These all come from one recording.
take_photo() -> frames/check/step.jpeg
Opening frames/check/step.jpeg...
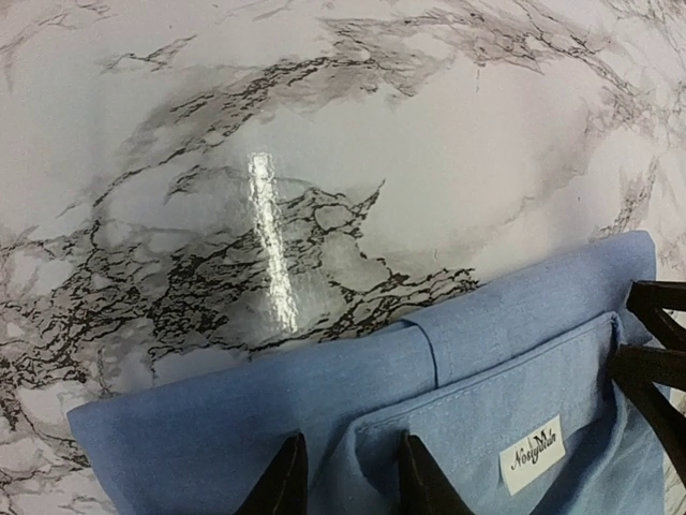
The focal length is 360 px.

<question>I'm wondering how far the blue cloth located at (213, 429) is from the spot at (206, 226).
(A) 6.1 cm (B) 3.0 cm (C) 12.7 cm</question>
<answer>A</answer>
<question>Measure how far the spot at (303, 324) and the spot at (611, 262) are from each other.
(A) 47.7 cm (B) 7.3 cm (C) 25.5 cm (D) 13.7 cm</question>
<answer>D</answer>
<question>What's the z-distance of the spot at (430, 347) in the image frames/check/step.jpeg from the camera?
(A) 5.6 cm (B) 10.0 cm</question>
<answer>B</answer>
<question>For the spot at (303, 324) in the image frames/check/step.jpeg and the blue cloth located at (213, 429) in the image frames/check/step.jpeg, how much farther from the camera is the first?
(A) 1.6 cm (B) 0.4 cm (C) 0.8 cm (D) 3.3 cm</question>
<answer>D</answer>
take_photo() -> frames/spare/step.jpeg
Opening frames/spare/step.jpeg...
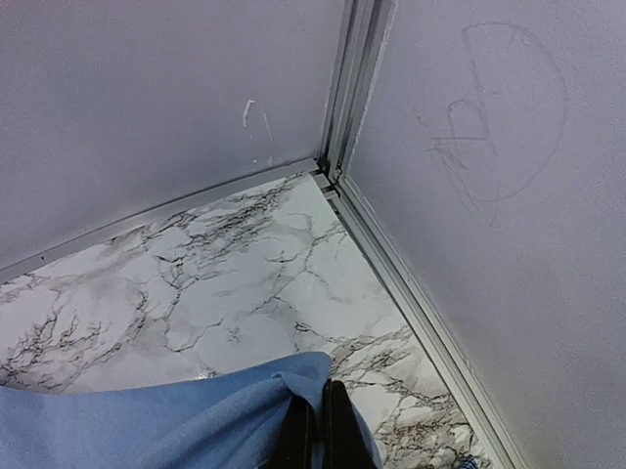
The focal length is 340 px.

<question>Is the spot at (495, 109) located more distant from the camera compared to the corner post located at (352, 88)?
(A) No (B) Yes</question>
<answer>A</answer>
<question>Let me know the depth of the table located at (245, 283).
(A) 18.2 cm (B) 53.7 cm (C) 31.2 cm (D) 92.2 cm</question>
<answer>C</answer>
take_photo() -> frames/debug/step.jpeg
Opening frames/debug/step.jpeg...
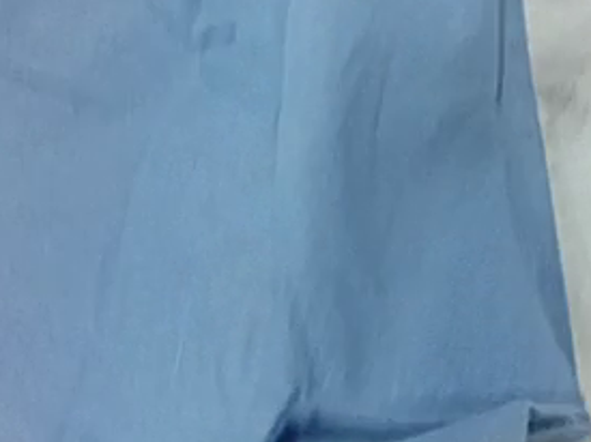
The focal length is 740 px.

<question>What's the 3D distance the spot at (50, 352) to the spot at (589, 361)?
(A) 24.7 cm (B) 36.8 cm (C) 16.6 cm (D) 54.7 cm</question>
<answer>C</answer>
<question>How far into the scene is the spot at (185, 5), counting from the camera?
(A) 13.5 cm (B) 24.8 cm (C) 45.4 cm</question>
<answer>B</answer>
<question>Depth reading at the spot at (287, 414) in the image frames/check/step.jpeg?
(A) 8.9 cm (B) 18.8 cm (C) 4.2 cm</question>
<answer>A</answer>
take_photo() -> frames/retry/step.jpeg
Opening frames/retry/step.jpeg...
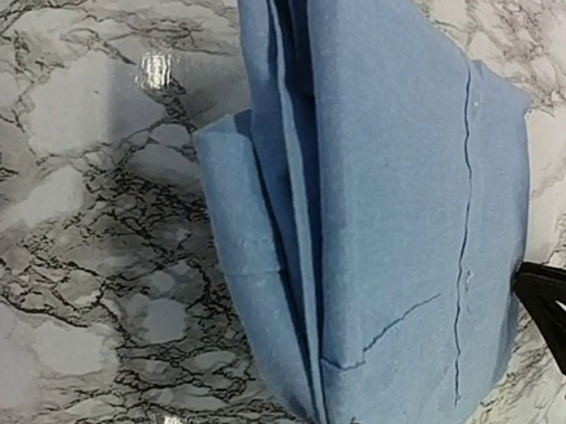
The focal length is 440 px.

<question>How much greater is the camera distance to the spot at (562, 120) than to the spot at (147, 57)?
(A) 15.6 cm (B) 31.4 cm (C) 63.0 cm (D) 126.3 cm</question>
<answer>A</answer>
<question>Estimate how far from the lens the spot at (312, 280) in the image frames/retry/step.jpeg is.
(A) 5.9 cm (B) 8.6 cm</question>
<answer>B</answer>
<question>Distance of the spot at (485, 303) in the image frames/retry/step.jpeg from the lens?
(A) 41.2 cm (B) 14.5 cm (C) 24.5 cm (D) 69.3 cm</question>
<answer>C</answer>
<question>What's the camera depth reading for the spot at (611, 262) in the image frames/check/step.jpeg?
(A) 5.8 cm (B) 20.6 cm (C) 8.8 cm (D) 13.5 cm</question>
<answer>D</answer>
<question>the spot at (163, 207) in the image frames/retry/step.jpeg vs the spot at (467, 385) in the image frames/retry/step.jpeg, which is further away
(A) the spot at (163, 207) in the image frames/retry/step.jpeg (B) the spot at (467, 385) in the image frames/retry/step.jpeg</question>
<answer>B</answer>
